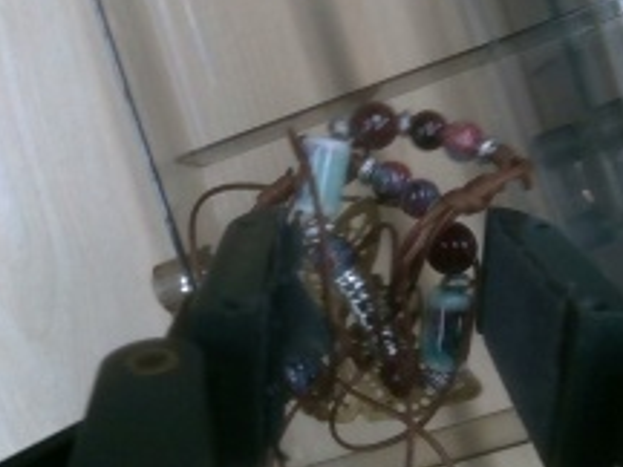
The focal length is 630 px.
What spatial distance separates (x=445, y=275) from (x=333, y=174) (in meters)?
0.025

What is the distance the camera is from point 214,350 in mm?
74

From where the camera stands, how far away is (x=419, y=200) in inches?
4.06

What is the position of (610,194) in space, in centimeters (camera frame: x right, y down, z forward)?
(9.5, -1.2, 19.5)

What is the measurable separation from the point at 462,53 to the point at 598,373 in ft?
0.472

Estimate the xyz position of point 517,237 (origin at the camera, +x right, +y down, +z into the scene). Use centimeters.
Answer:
(2.9, 0.1, 8.9)

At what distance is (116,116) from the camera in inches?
7.88

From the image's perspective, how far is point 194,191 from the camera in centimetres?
20.1

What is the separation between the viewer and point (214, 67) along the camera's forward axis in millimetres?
198

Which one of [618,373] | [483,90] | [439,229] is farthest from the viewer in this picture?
[483,90]

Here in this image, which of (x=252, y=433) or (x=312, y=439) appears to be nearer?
(x=252, y=433)

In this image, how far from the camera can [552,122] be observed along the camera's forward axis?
0.195 metres

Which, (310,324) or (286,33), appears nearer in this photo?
(310,324)

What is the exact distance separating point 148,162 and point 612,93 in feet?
0.487

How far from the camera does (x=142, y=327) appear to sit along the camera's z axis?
0.204 metres

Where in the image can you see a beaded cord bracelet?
(387,258)

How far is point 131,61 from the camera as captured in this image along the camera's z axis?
0.654ft
